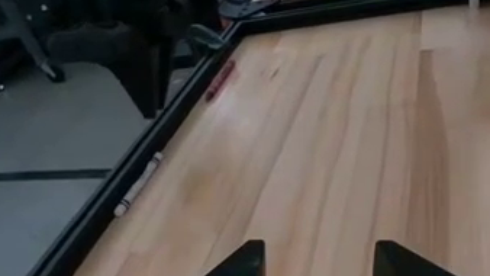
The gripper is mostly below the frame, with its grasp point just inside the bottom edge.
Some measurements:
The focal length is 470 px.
Input: Figure out whether the pale crayon seen at 139,182 lies left or right of the hand.
Output: left
Input: fingertips to the pale crayon seen at 139,182, forward component along the tool axis only, in meters? Digits only.
Output: 0.308
